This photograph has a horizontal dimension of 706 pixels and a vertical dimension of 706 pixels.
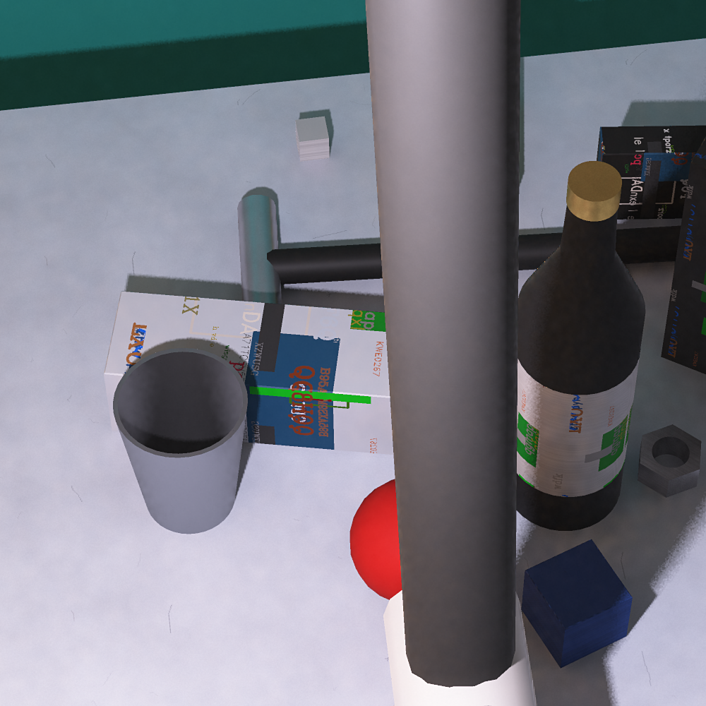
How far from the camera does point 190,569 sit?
1.59 m

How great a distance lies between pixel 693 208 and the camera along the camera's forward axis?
1562 millimetres

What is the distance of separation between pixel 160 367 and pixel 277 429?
10.4cm

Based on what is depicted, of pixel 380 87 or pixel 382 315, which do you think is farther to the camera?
pixel 382 315

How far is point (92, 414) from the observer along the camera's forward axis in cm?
166.7

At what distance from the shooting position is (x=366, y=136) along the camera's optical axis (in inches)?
71.37

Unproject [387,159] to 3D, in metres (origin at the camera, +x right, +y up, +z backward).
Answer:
(0.014, 0.079, -1.019)

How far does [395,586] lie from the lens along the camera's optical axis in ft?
5.03

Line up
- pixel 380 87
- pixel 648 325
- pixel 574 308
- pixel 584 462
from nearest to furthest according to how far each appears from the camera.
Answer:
pixel 380 87, pixel 574 308, pixel 584 462, pixel 648 325

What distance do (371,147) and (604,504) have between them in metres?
0.35

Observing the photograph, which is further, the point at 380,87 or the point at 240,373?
the point at 240,373

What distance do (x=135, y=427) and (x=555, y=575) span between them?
0.28 metres

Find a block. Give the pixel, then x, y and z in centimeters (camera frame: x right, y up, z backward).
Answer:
[576, 603], at (13.6, -15.2, -152.1)

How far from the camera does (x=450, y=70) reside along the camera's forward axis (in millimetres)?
958

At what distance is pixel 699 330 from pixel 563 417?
182 millimetres

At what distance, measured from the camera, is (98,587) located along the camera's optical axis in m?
1.59

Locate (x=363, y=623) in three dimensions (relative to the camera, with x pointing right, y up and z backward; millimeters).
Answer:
(6, -170, -1570)

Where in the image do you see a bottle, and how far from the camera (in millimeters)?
[577, 363], 1464 millimeters

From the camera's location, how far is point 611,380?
1.49 metres
